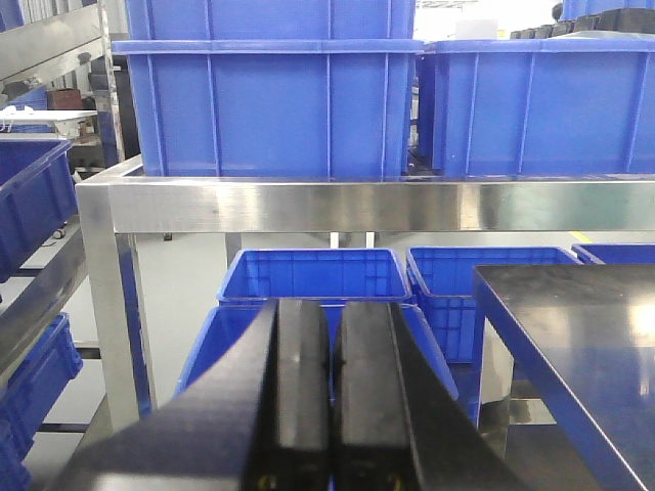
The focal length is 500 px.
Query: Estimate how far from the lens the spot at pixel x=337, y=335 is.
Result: ~10.8 cm
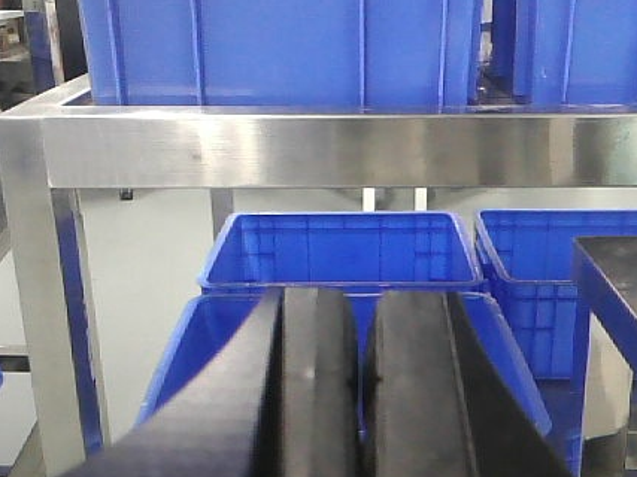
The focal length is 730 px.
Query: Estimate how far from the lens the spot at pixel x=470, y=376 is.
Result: ~9.4 cm
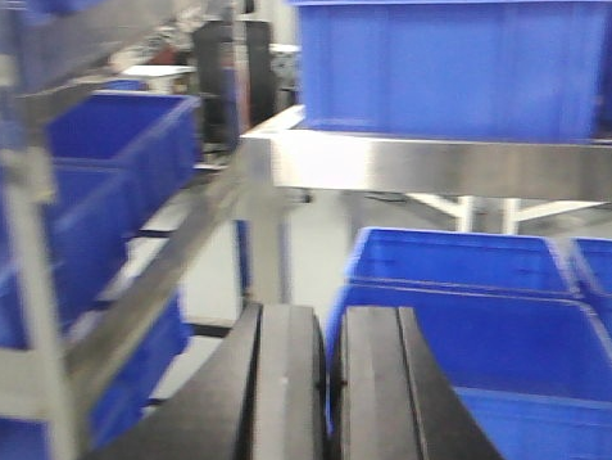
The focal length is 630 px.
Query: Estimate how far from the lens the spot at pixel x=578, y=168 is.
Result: ~64.2 cm
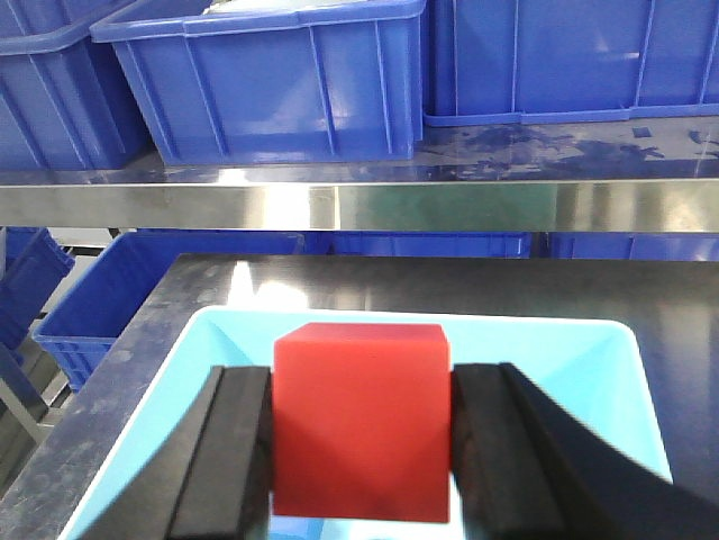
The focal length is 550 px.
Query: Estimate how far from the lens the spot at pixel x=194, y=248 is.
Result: ~114.3 cm
